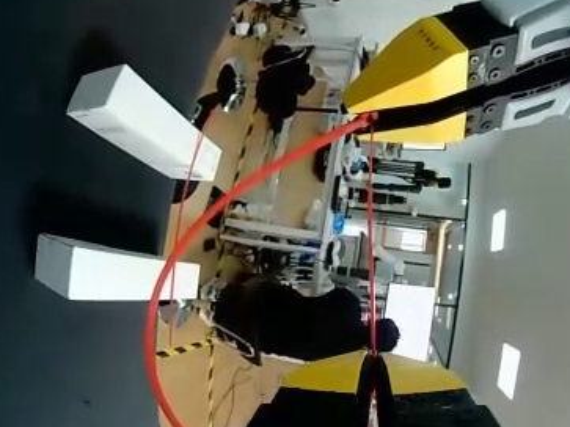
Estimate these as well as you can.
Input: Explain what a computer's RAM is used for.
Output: RAM temporarily holds the data and programs that a computer is currently using.
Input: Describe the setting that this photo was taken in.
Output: It is a large, brightly lit indoor space that looks like a lab or workshop, with equipment in the background.
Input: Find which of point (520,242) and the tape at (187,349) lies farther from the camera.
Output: Point (520,242)
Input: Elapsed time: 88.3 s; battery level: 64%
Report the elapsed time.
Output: 88.3 s
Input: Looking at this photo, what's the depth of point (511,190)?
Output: Around 3.73 metres
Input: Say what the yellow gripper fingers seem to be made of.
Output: They seem to be made of plastic.
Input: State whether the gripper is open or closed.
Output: The gripper is open, with its two yellow fingers spread apart.
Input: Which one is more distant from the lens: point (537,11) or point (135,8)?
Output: Point (135,8)
